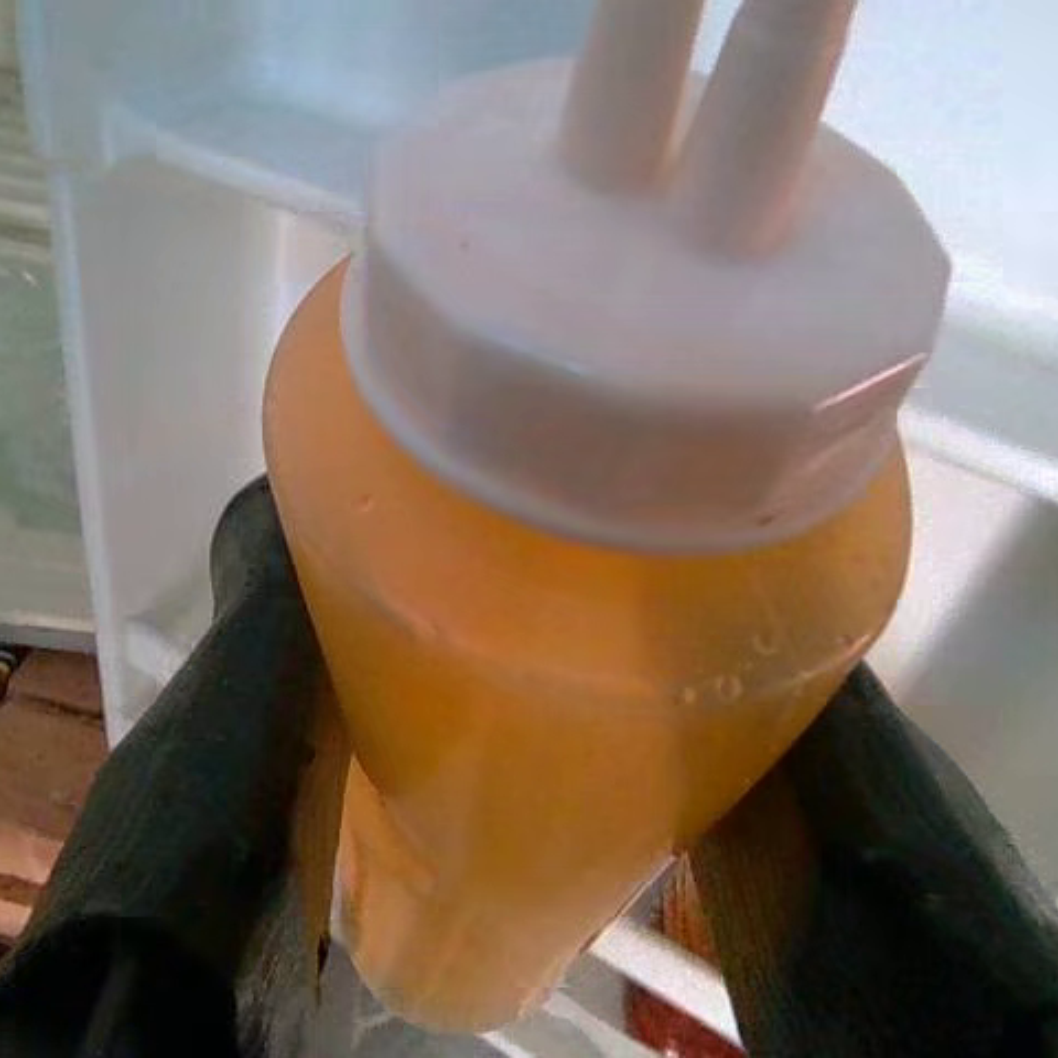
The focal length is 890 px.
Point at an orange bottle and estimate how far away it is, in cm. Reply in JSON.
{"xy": [591, 664], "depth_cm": 5.3}
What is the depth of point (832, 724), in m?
0.063
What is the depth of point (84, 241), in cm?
27.0
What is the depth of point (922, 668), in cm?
27.4
